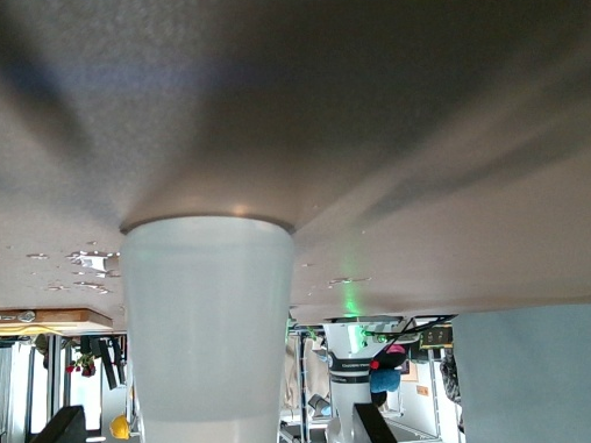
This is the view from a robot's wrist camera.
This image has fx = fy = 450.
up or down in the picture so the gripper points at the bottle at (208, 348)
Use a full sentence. Seen from the hand camera, aiming at the bottle at (208, 348) calls for a shift up.
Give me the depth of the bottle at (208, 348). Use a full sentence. The depth at the bottle at (208, 348) is 15.4 cm.
